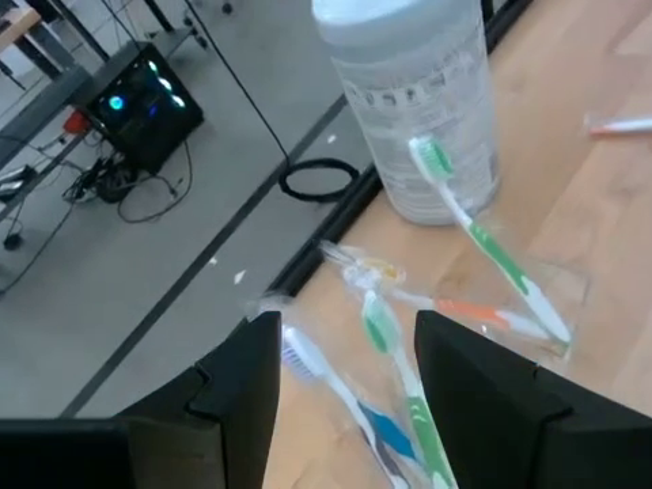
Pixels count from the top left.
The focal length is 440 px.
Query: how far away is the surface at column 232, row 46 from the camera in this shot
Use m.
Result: Around 2.82m
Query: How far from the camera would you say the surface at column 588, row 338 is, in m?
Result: Around 0.32m
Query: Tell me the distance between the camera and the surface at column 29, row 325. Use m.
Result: Around 2.04m
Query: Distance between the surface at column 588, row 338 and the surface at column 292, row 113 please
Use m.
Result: Around 1.98m
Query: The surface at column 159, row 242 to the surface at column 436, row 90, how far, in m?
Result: Around 1.88m
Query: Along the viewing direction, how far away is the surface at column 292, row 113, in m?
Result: Around 2.13m
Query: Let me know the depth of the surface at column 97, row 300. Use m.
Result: Around 1.94m
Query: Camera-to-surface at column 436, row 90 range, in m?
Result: Around 0.30m
